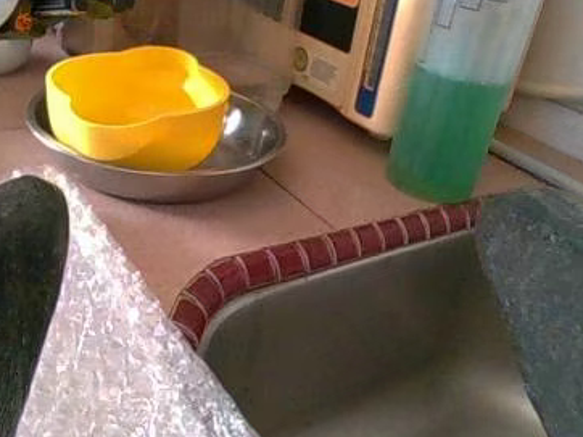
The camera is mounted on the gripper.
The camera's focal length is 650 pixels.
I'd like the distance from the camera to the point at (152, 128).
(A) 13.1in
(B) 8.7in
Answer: (A)
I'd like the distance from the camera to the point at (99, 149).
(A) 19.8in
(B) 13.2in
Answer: (B)
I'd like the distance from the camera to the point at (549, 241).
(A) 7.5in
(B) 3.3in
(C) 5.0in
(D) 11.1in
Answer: (B)
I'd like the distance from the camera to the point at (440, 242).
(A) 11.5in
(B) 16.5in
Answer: (B)
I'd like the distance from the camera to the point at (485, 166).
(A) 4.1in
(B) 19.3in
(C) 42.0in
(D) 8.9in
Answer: (B)
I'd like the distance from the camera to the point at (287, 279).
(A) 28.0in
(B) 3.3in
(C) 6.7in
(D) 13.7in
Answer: (D)
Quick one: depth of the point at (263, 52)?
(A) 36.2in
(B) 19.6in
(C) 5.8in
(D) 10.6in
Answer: (B)
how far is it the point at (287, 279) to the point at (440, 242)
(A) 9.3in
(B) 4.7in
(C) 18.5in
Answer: (B)
